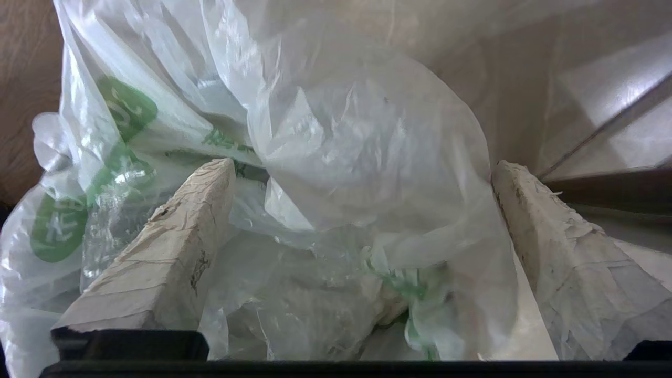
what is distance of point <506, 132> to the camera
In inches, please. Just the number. 14.7
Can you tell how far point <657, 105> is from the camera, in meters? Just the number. 0.337
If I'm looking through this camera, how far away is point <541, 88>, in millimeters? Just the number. 365
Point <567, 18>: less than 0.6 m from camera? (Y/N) Y
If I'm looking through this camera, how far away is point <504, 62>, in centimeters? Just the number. 37.5
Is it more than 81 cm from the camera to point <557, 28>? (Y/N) N
